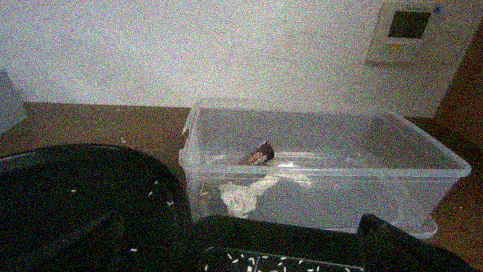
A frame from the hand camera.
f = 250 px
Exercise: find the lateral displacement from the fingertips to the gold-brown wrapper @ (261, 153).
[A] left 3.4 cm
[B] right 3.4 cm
B

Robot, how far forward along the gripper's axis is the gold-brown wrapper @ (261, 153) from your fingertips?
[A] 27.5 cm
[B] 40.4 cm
A

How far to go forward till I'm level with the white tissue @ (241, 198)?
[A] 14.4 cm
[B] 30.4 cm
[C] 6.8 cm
A

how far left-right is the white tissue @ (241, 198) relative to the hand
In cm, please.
Right 0.2 cm

